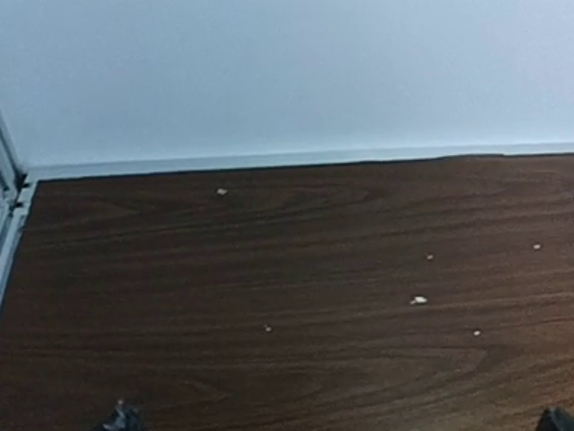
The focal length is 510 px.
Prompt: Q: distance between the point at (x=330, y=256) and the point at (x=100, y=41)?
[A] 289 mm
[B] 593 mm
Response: [A]

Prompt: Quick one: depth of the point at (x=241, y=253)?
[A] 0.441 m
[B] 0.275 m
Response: [A]

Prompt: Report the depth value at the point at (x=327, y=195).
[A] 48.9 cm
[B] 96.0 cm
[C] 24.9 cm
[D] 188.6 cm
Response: [A]

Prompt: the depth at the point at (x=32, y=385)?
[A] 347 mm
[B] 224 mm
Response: [A]

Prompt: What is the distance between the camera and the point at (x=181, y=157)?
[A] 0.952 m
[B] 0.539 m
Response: [B]

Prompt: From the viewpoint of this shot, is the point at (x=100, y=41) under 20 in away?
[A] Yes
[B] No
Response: [A]

